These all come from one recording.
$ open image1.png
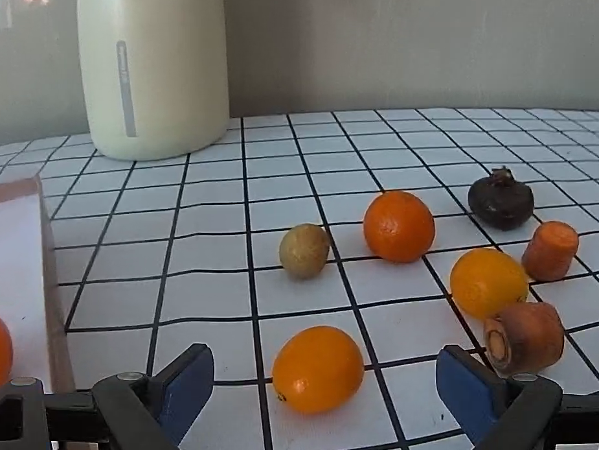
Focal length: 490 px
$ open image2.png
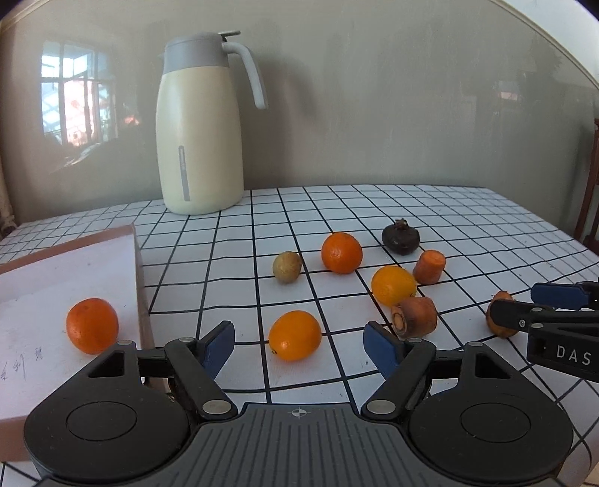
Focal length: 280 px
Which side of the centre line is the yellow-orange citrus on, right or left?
right
